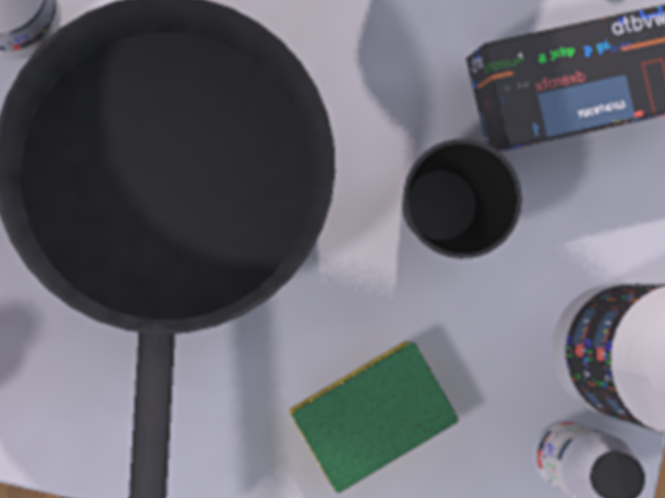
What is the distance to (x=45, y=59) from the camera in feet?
3.236

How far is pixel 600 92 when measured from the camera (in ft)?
3.390

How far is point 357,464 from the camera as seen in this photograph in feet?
3.449

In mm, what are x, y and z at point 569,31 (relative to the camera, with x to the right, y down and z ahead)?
(149, -136, 1032)

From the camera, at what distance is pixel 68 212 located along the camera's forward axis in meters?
1.070

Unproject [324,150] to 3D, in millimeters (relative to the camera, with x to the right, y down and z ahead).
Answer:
(-5, -60, 1001)

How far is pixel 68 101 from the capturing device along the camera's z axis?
1071mm

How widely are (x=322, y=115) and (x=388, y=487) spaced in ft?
0.864

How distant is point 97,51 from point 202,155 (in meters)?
0.096

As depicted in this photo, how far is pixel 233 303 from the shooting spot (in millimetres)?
1078

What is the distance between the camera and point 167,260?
1075 mm

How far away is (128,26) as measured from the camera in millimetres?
1037

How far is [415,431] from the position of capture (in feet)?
3.461

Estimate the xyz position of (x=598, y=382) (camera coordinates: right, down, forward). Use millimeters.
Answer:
(158, 80, 987)
